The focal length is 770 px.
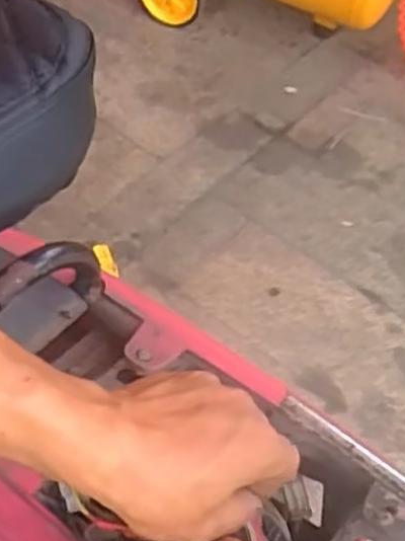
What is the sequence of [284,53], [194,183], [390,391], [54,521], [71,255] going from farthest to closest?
[284,53], [194,183], [390,391], [71,255], [54,521]

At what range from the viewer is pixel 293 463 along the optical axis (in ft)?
1.255

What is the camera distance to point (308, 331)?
1.168 m

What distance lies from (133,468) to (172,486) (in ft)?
0.067

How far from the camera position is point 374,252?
1.273 metres

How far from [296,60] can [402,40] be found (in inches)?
8.12

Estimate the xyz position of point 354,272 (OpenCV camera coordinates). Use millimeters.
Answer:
(246, 4, 1251)

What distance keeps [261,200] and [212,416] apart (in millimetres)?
982

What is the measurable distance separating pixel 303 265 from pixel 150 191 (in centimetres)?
29.3

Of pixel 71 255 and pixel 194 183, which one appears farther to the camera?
pixel 194 183

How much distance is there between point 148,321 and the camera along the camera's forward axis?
525 mm

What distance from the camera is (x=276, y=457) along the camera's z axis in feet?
1.197

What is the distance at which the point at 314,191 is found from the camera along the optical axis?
1349 mm

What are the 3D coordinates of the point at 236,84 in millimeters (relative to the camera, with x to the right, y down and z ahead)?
(65, -356, 1502)

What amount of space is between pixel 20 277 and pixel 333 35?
131.1 centimetres

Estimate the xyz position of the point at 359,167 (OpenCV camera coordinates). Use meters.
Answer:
(0.281, -0.182, 1.394)

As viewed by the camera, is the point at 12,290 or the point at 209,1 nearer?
the point at 12,290

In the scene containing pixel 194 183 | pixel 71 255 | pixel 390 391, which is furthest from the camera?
pixel 194 183

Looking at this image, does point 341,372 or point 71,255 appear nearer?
point 71,255

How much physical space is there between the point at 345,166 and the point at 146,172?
0.357 meters

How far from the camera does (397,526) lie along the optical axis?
423mm

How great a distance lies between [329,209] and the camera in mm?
1328

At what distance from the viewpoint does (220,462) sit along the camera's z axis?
346mm
